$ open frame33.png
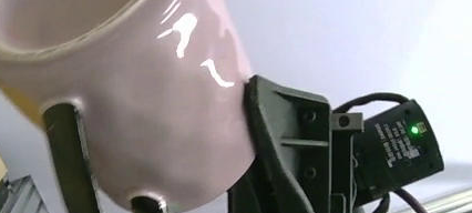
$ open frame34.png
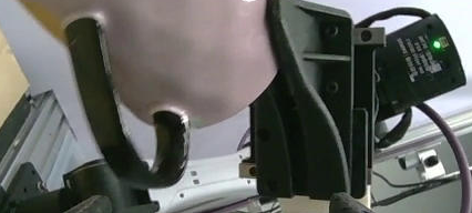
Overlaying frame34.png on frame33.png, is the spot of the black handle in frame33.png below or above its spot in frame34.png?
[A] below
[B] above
[A]
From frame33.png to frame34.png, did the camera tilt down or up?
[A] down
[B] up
[A]
